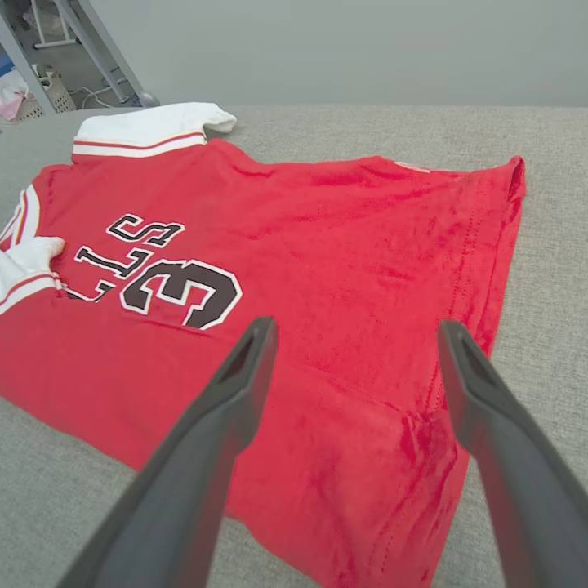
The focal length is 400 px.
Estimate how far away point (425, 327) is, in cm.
21.4
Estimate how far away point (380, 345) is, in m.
0.213
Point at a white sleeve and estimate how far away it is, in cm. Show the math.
Position in the image: (141, 133)
Opposite edges: (74, 144), (235, 118)
Size in pixels = √((235 − 74)² + (144 − 118)²) = 163 px
Physical size ≈ 16.5 cm
Distance from the camera = focal length × physical size ÷ size in pixels = 400 × 16.5 ÷ 163 = 40.5 cm
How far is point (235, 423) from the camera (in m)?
0.078
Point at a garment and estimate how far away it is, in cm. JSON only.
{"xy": [355, 247], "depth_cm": 25.3}
